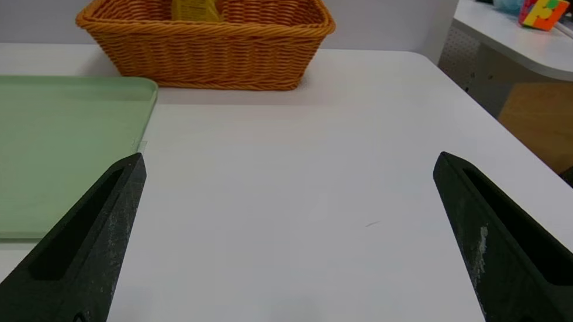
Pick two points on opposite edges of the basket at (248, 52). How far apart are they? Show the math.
Physical size ≈ 25.3 cm
Edge pixels: (92, 35), (322, 40)
Size in pixels = √((322 - 92)² + (40 - 35)²) = 230 px
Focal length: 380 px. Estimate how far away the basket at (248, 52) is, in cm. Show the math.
Depth = focal length × physical size / size in pixels = 380 × 25.3 / 230 = 41.8 cm
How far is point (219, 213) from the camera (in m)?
0.303
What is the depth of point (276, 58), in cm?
44.0
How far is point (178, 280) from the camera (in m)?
0.251
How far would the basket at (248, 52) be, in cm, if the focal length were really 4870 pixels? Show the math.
Depth = focal length × physical size / size in pixels = 4870 × 25.3 / 230 = 535.7 cm
